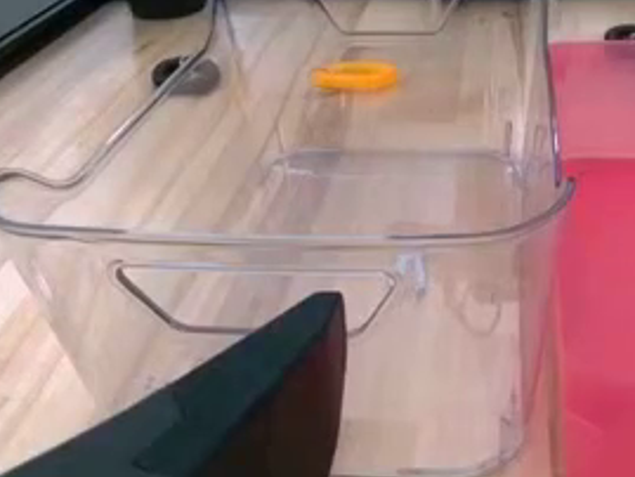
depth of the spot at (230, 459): 7 centimetres
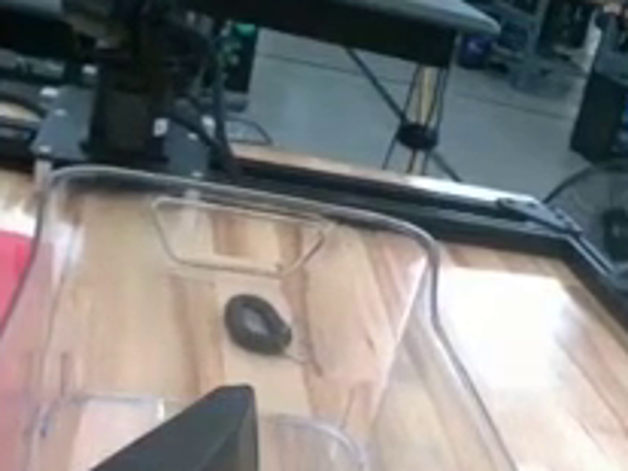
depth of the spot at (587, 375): 60 centimetres
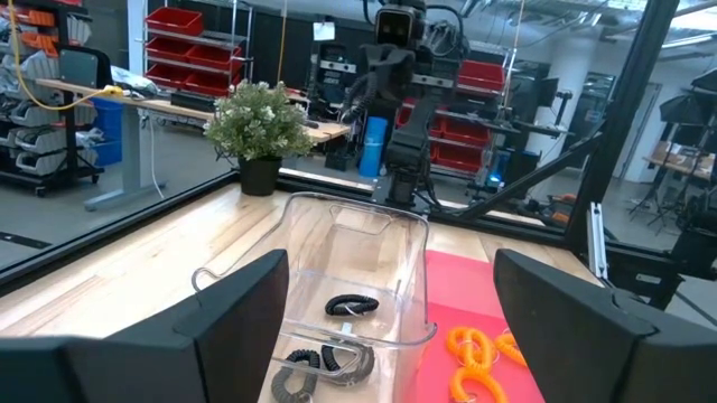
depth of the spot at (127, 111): 283 centimetres
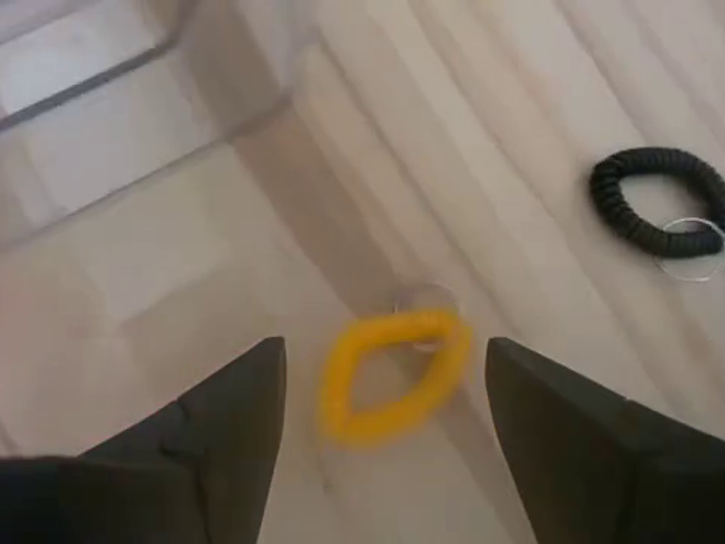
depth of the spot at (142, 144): 17 centimetres
